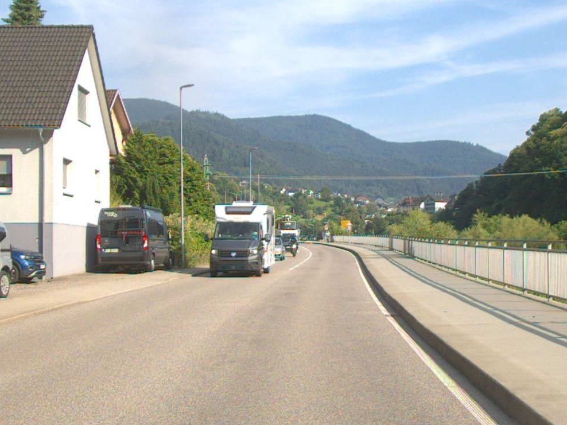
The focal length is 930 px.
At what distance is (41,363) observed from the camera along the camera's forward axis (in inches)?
449

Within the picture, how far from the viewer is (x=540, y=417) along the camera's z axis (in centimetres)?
732

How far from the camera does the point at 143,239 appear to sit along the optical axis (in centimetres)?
3636

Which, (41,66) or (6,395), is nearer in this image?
(6,395)

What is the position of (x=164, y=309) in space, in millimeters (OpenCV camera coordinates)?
(-2533, 1967, 19804)

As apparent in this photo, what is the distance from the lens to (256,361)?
11.8 meters

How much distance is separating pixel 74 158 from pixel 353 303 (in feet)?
53.3

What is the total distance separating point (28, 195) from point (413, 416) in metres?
26.2

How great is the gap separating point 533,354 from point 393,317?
7.94 m

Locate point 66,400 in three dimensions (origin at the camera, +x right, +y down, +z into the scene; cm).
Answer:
(-206, 170, 887)

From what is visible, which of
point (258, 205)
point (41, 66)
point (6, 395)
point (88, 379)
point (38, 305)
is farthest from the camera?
point (258, 205)

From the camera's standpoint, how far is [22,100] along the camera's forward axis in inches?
1307

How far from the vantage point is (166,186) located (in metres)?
67.9

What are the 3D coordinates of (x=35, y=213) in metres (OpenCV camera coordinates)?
(-8.51, 0.02, 32.31)

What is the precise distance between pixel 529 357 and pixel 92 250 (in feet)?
95.8

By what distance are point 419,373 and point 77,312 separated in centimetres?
992

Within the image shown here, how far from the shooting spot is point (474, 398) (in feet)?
29.5

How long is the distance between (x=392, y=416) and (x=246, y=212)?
30.6m

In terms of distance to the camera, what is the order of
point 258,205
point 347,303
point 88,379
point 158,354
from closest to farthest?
point 88,379, point 158,354, point 347,303, point 258,205

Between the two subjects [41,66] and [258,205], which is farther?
[258,205]

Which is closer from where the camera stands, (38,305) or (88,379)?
(88,379)

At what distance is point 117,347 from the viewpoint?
42.9 ft

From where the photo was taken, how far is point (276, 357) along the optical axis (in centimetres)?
1216
